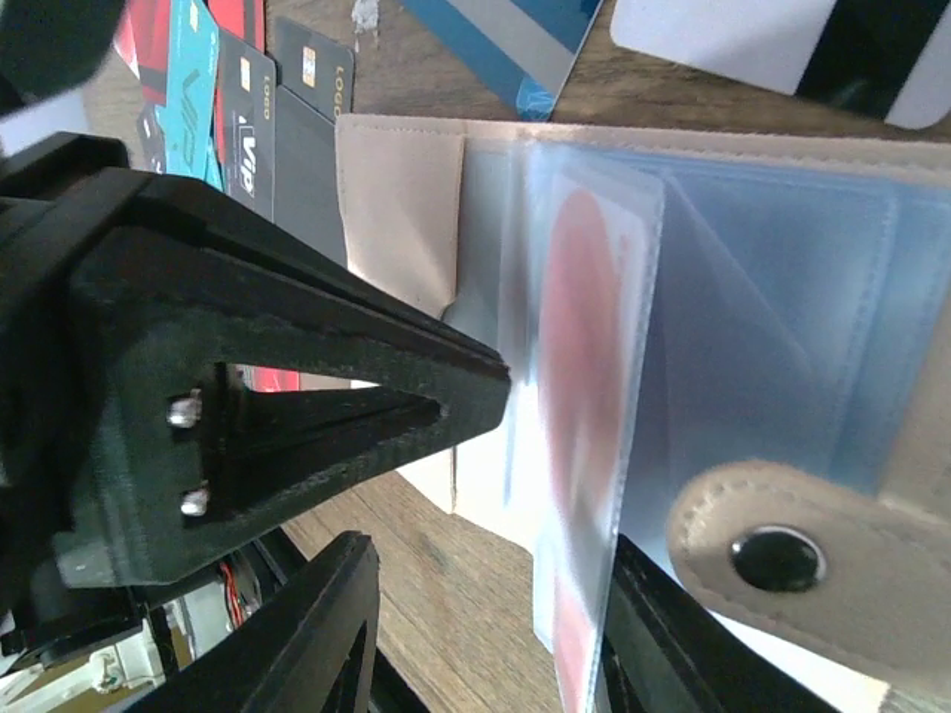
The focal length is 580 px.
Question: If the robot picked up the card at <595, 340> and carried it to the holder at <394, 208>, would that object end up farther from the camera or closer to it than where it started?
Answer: farther

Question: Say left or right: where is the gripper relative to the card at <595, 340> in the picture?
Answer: left

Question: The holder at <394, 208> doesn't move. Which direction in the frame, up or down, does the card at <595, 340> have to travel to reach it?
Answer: up

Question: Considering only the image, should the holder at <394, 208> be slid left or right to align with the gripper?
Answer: right

